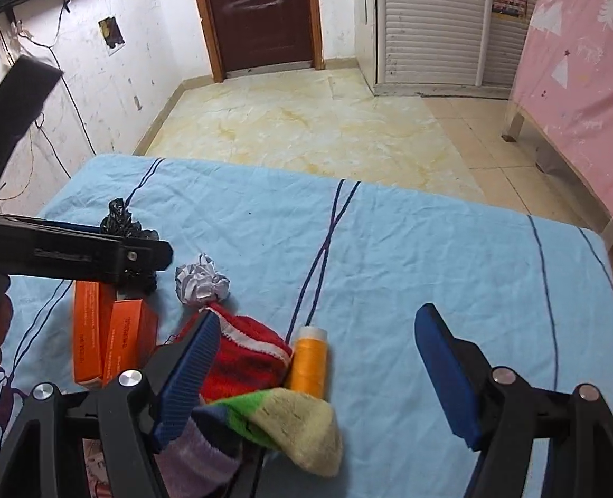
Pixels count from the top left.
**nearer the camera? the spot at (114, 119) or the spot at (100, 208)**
I'd say the spot at (100, 208).

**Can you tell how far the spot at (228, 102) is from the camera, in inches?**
Around 80.4 in.

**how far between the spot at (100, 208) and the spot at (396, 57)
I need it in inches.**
About 77.9 in apart.

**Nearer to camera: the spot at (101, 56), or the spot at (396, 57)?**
The spot at (101, 56) is closest.

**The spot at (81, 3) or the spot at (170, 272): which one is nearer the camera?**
That would be the spot at (170, 272).

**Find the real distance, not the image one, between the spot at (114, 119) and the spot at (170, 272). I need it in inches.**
Close to 64.5 in.

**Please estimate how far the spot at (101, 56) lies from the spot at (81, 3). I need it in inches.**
Somewhere around 12.9 in.

